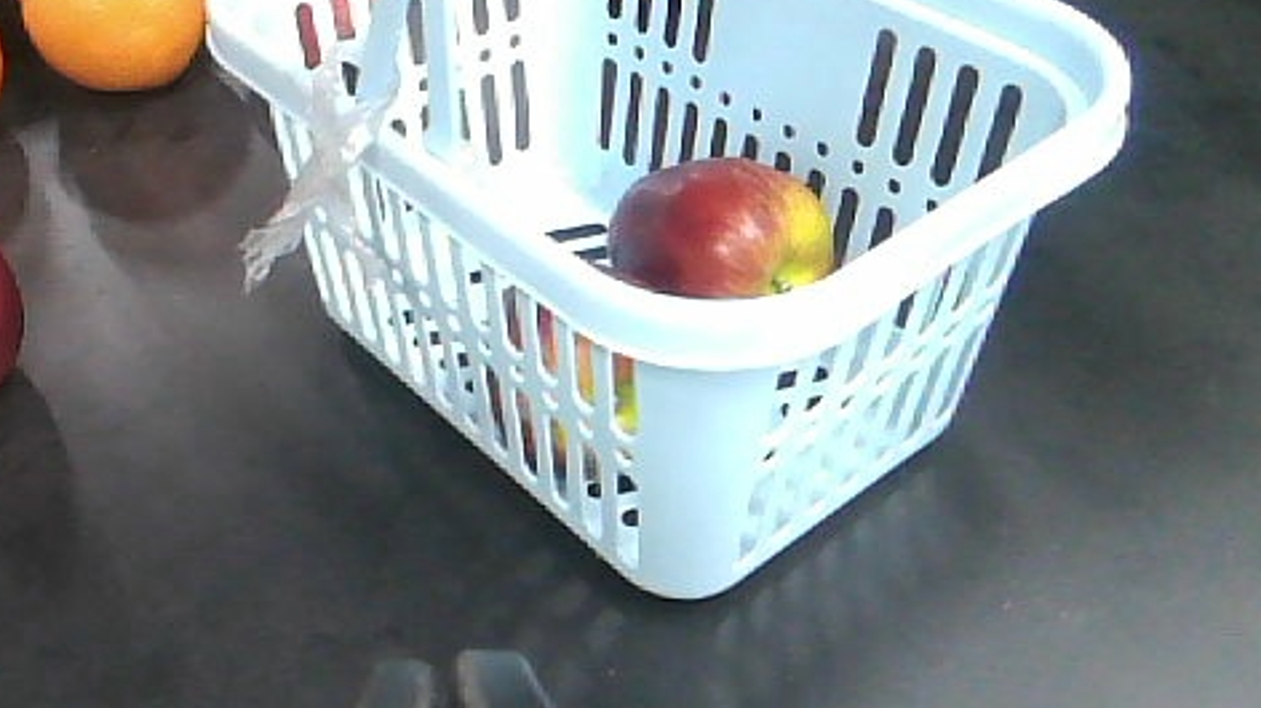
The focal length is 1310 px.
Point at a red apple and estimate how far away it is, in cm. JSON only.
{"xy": [714, 225], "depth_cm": 47.5}
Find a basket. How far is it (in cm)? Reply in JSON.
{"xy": [554, 17], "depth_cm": 56.3}
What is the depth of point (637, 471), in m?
0.40
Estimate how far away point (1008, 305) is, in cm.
53.7
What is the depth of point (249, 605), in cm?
46.1
